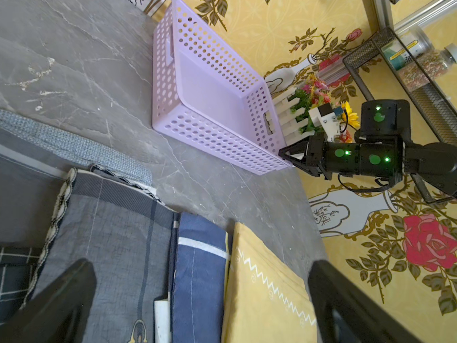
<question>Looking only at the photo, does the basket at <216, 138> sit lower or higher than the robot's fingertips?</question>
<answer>The basket at <216, 138> is higher in the photo.</answer>
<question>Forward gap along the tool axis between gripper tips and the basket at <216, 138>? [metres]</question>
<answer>The gripper's remaining advance to be level with the basket at <216, 138> is 0.287 m.</answer>
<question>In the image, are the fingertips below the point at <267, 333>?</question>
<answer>No.</answer>
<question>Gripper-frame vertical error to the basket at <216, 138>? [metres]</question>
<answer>The TCP, moving up or down in the tool frame to center on the basket at <216, 138>, needs to go 0.079 m down.</answer>
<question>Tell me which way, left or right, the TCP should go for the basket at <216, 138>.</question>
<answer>The basket at <216, 138> lies to the gripper's right.</answer>
